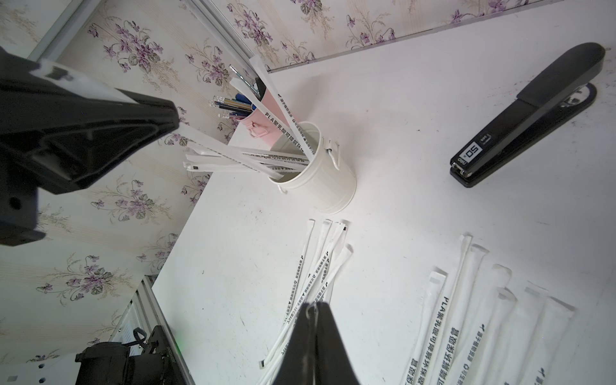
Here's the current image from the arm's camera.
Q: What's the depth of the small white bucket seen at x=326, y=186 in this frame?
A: The camera is 11.8 inches from the small white bucket seen at x=326, y=186.
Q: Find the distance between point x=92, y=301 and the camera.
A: 23.0 inches, roughly.
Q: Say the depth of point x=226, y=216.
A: Approximately 20.9 inches.
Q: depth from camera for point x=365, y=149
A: 14.6 inches, roughly.
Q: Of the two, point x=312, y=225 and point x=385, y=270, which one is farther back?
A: Point x=312, y=225, it's more distant.
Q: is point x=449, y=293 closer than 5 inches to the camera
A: no
